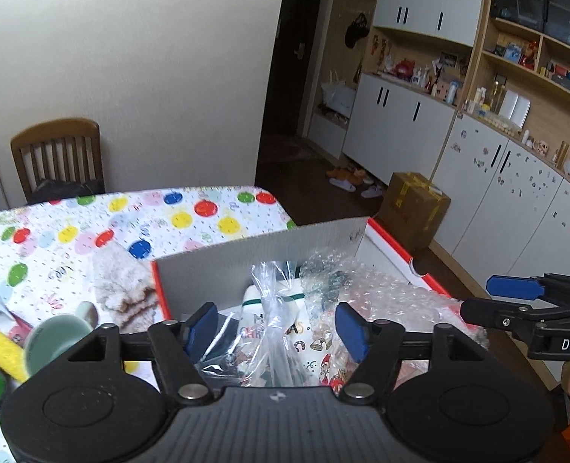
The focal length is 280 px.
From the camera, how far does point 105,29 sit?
679mm

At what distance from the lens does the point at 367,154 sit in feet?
7.45

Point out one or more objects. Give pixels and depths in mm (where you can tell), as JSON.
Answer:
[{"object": "clear bag", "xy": [275, 309]}, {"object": "box", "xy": [264, 249], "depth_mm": 313}, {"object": "fuzzy cloth", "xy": [122, 290], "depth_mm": 290}, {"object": "green mug", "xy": [58, 340], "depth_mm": 203}]

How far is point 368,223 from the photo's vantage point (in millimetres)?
369

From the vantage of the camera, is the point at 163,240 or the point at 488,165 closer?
the point at 163,240

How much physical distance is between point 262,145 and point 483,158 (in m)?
1.98

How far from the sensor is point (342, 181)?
2.35 metres

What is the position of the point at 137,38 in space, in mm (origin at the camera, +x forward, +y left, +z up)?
(769, 544, 732)

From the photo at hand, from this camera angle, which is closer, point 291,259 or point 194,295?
point 194,295

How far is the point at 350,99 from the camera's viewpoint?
245.8 centimetres

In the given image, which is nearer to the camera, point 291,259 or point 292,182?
point 291,259

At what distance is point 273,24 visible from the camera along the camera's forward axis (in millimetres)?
964

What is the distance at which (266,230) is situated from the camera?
484 mm

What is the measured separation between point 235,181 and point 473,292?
5.253 feet

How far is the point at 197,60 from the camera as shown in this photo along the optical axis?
3.087 feet

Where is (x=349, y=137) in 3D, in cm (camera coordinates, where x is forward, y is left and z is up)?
(242.1, -58.9, 84.9)

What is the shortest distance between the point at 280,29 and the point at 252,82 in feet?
5.90

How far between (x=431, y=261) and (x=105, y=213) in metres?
1.83
